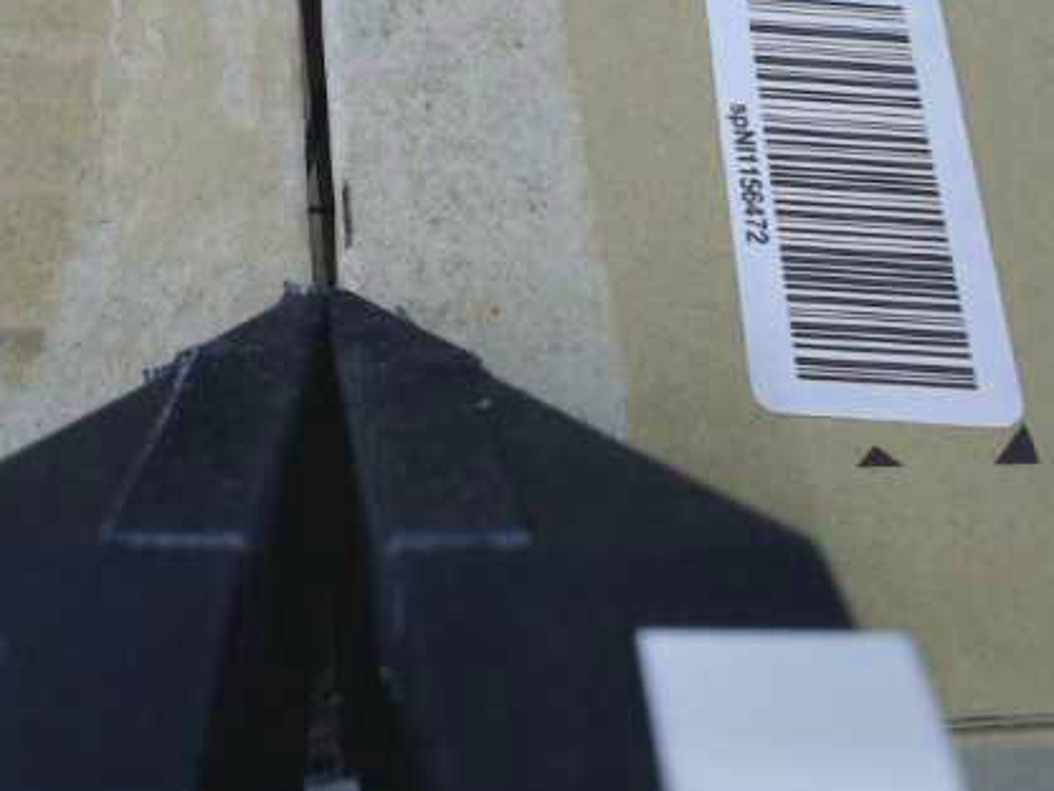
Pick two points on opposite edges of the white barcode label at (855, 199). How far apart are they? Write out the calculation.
Physical size ≈ 2.9 cm
Endpoints: (731, 214), (976, 186)
Apparent size = sqrt((976 - 731)^2 + (214 - 186)^2) = 247 px
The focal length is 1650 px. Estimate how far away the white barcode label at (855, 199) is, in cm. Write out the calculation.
Distance from the camera = focal length * physical size / apparent size = 1650 * 2.9 / 247 = 19.4 cm
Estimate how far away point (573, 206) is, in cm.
18.3
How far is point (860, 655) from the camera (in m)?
0.082
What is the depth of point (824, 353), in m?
0.177
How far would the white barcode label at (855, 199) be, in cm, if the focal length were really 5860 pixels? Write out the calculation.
Distance from the camera = focal length * physical size / apparent size = 5860 * 2.9 / 247 = 68.8 cm
